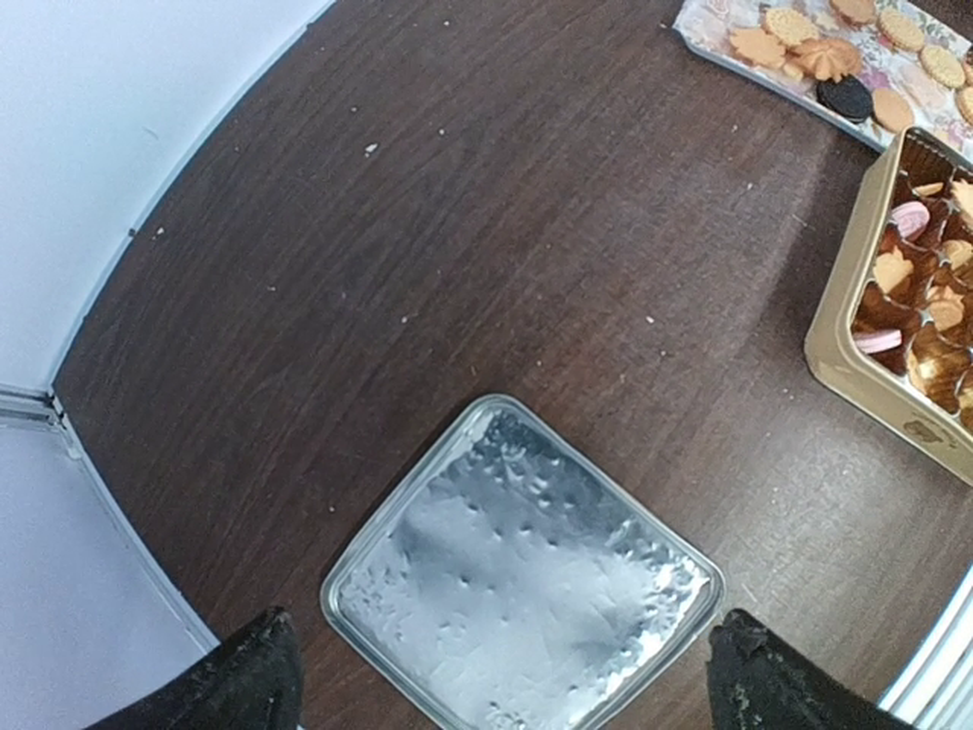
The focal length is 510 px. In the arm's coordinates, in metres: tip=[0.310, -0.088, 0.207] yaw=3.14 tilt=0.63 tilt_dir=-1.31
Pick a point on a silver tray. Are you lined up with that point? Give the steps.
Silver tray: pixel (511, 589)
Spot straight below the gripper: (570, 535)
Error right in the picture: about -0.035 m
Error up in the picture: about -0.033 m
Picture right, in the arm's axes = (cos(yaw), sin(yaw)) = (cos(3.14), sin(3.14)) = (-1.000, 0.002)
Picture up, in the arm's axes = (-sin(yaw), cos(yaw)) = (-0.002, -1.000)
Move = error right * picture right + error up * picture up = -0.035 * (-1.000, 0.002) + (-0.033) * (-0.002, -1.000) = (0.035, 0.033) m
Goal = tip + move = (0.310, -0.088) + (0.035, 0.033) = (0.345, -0.055) m
Length of the move = sqrt(0.035^2 + 0.033^2) = 0.048 m
Lined up (within 0.02 m)? 0.048 >= 0.02, so no
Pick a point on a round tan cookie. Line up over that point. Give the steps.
Round tan cookie: pixel (893, 113)
Spot straight below the gripper: (570, 535)
Error right in the picture: about 0.268 m
Error up in the picture: about 0.287 m
Picture right, in the arm's axes = (cos(yaw), sin(yaw)) = (cos(3.14), sin(3.14)) = (-1.000, 0.002)
Picture up, in the arm's axes = (-sin(yaw), cos(yaw)) = (-0.002, -1.000)
Move = error right * picture right + error up * picture up = 0.268 * (-1.000, 0.002) + 0.287 * (-0.002, -1.000) = (-0.269, -0.286) m
Goal = tip + move = (0.310, -0.088) + (-0.269, -0.286) = (0.041, -0.374) m
Length of the move = sqrt((-0.269)^2 + (-0.286)^2) = 0.393 m
Lined up before the move (within 0.02 m)? 0.393 >= 0.02, so no
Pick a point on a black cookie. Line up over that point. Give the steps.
Black cookie: pixel (846, 98)
Spot straight below the gripper: (570, 535)
Error right in the picture: about 0.221 m
Error up in the picture: about 0.290 m
Picture right, in the arm's axes = (cos(yaw), sin(yaw)) = (cos(3.14), sin(3.14)) = (-1.000, 0.002)
Picture up, in the arm's axes = (-sin(yaw), cos(yaw)) = (-0.002, -1.000)
Move = error right * picture right + error up * picture up = 0.221 * (-1.000, 0.002) + 0.290 * (-0.002, -1.000) = (-0.222, -0.290) m
Goal = tip + move = (0.310, -0.088) + (-0.222, -0.290) = (0.088, -0.378) m
Length of the move = sqrt((-0.222)^2 + (-0.290)^2) = 0.365 m
Lined up before the move (within 0.02 m)? 0.365 >= 0.02, so no
